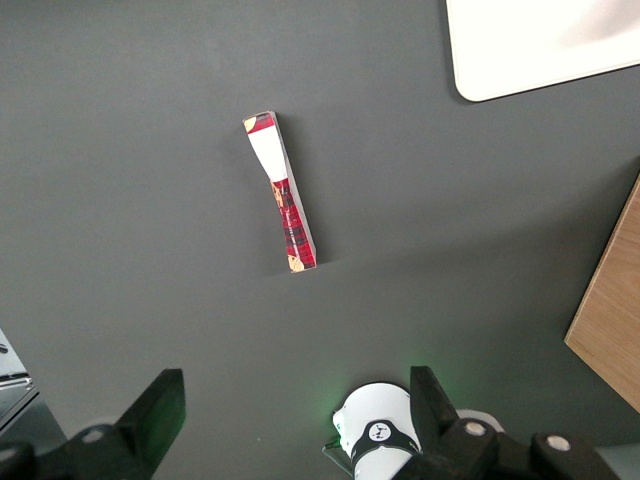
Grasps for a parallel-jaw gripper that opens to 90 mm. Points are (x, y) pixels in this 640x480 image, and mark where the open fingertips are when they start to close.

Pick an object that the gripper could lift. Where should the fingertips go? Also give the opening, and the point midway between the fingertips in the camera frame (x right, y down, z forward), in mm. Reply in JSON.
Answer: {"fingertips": [[272, 197], [303, 188]], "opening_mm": 49, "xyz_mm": [-54, -79, 591]}

